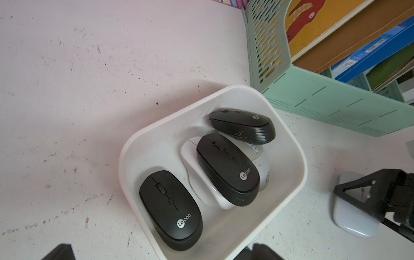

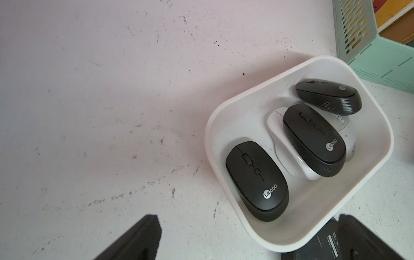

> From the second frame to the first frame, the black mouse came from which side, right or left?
right
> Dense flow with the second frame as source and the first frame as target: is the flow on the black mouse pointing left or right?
left
